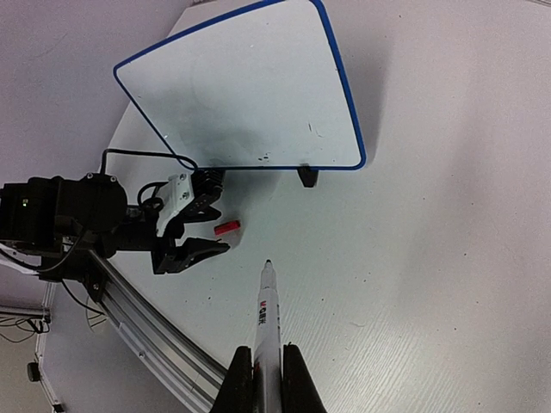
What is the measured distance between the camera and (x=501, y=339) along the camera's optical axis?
0.745ft

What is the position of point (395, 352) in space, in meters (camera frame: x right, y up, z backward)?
(0.141, -0.160, -0.283)

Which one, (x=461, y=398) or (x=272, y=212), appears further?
(x=272, y=212)

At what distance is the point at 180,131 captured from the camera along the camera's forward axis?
1.309 feet

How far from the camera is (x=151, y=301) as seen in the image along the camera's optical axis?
0.485 meters

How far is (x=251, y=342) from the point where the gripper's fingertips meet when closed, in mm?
307

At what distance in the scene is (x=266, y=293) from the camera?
0.133 metres

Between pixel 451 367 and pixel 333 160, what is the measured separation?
0.275m

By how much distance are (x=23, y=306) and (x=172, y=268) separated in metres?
0.693

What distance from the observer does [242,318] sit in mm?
387

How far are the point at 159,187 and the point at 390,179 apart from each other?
28.2cm

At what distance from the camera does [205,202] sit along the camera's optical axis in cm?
31.1

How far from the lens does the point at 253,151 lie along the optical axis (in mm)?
384

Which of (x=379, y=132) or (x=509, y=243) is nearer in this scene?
(x=509, y=243)

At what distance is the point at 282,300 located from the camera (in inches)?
14.39

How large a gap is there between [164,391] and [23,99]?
2.284 feet

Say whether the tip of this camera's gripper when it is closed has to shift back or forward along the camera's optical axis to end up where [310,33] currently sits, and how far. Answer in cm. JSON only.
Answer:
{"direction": "forward", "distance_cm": 12.5}

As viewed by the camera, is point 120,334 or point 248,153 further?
point 120,334

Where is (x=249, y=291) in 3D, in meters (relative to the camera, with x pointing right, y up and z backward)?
(-0.027, -0.112, -0.392)

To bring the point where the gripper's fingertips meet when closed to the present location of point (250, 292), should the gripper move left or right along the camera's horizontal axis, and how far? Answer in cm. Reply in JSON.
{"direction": "left", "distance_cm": 2.7}

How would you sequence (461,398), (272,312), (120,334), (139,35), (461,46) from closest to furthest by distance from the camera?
(272,312) < (461,398) < (461,46) < (120,334) < (139,35)

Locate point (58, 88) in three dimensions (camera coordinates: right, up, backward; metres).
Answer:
(-0.514, 0.296, -0.559)

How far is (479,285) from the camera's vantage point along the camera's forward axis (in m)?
0.255

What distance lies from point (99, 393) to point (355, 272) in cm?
61.4

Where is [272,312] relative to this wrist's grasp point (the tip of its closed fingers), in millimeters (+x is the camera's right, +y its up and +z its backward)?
(-1, 7, -26)

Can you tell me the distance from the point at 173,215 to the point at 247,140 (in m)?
0.134

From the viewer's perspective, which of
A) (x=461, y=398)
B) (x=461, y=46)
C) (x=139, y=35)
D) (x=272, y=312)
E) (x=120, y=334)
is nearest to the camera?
(x=272, y=312)
